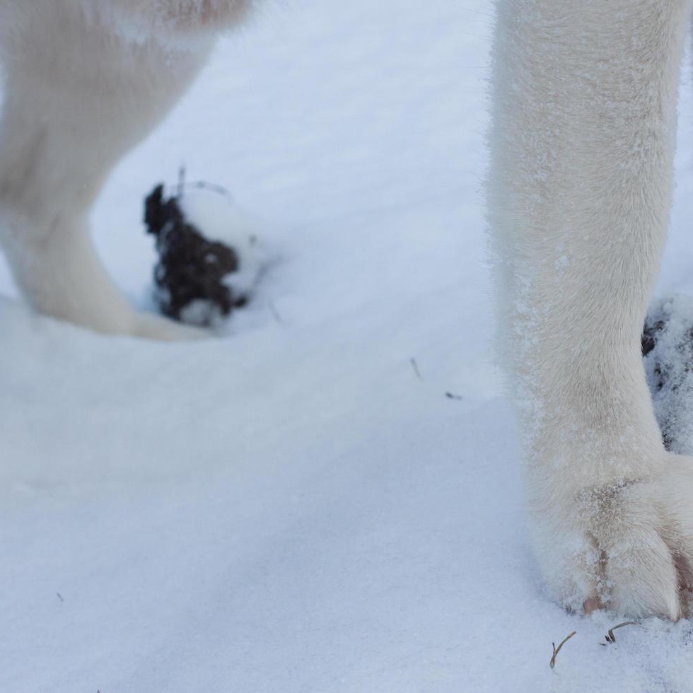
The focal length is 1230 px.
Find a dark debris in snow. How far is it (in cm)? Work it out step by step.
Position in the image: (187, 261)
Opposite edges: (150, 194), (220, 315)
Apparent size = √((220 - 150)² + (315 - 194)²) = 140 px
Real size ≈ 9.5 cm
Distance from the camera = focal length · real size / apparent size = 1230 · 9.5 / 140 = 83.5 cm
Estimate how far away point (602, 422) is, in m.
0.462
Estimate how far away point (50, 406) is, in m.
0.644
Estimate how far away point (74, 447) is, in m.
0.618
